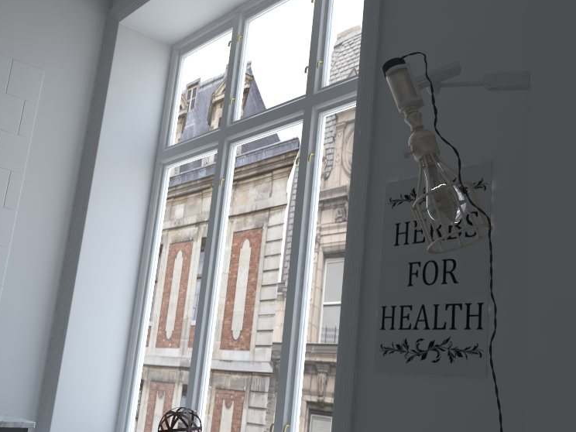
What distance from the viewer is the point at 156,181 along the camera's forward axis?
133 inches

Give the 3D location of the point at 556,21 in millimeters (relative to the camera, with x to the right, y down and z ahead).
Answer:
(447, -324, 1123)

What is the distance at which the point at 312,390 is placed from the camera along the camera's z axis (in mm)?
2261

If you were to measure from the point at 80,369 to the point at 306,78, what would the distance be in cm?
161

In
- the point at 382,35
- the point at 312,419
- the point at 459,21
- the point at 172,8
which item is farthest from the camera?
the point at 172,8

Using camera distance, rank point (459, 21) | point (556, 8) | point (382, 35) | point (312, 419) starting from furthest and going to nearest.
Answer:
point (312, 419)
point (382, 35)
point (459, 21)
point (556, 8)

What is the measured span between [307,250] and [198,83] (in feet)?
4.31

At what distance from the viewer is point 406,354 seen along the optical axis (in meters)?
1.54

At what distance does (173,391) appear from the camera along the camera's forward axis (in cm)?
291

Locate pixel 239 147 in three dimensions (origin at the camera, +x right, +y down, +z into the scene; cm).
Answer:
(-21, -29, 294)

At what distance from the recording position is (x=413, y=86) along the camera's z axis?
4.39 ft

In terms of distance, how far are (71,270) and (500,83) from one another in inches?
91.6

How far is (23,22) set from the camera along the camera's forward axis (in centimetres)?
319

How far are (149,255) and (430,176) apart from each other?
7.33ft

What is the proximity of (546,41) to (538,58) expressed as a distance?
1.3 inches

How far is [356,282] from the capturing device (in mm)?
1698

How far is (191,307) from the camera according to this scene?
295 cm

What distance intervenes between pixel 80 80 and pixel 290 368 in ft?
6.01

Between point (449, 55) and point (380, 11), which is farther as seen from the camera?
point (380, 11)

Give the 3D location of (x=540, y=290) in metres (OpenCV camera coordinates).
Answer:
(0.38, 0.11, 1.02)

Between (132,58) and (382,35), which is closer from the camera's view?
(382,35)

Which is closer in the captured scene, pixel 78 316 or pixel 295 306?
pixel 295 306

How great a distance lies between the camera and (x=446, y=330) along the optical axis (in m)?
1.46
